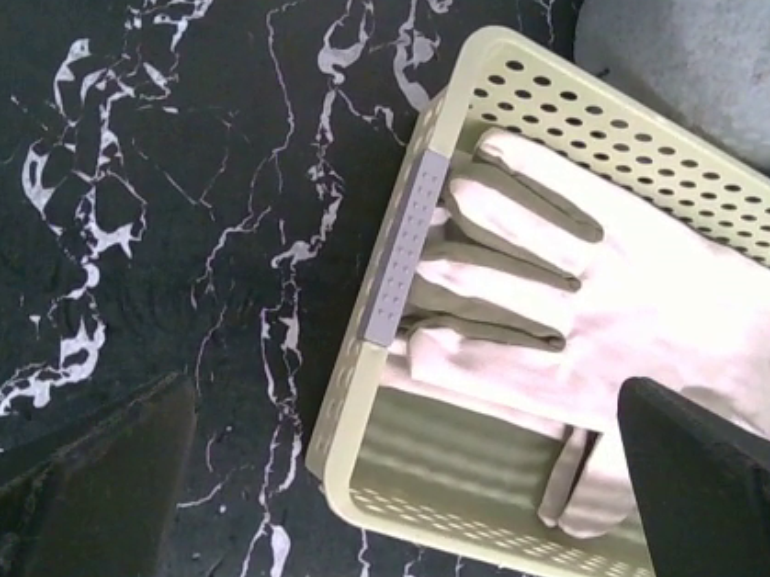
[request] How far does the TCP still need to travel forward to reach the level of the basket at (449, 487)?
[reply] Approximately 8.0 cm.
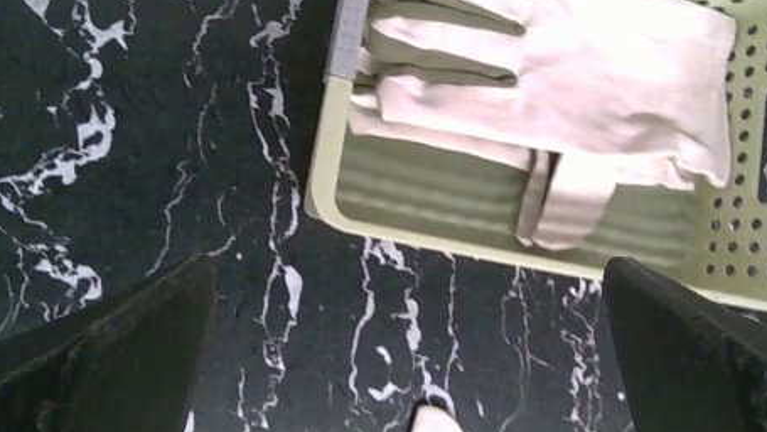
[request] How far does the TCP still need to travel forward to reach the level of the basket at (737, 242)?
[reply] Approximately 16.2 cm.
